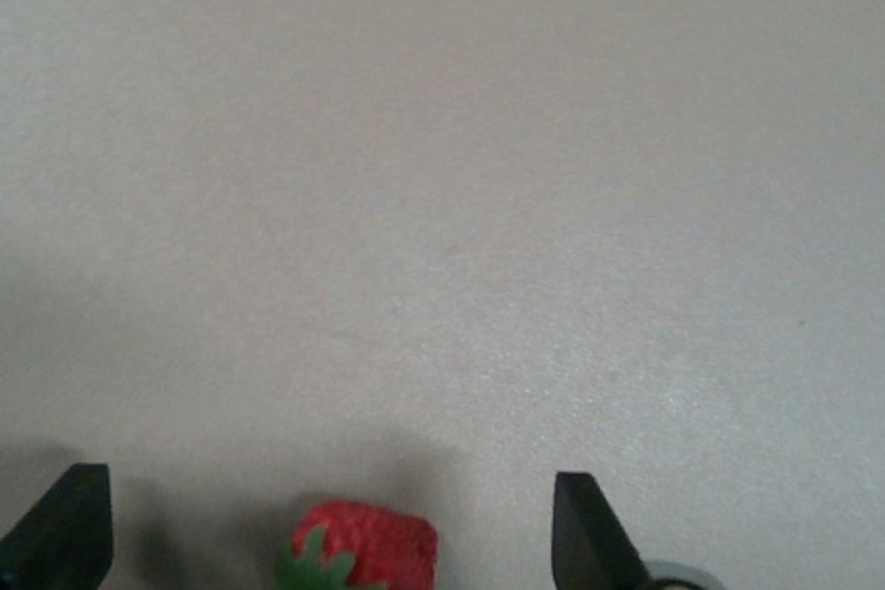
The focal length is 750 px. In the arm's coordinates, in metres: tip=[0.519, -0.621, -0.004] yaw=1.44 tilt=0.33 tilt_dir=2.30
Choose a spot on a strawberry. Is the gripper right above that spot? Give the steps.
Strawberry: at (356, 575)
Going straight down, the gripper lands at: (333, 513)
Gap right in the picture: about 0.002 m
Gap up in the picture: about -0.007 m
Picture right, in the arm's axes = (cos(yaw), sin(yaw)) = (cos(1.44), sin(1.44)) = (0.130, 0.991)
Picture up, in the arm's axes = (-sin(yaw), cos(yaw)) = (-0.991, 0.130)
Move = gap right * picture right + gap up * picture up = 0.002 * (0.130, 0.991) + (-0.007) * (-0.991, 0.130) = (0.007, 0.001) m
Target = tip + move = (0.519, -0.621) + (0.007, 0.001) = (0.526, -0.620) m
Length of the move = sqrt(0.007^2 + 0.001^2) = 0.007 m
Lined up (within 0.02 m)? 0.007 < 0.02, so yes
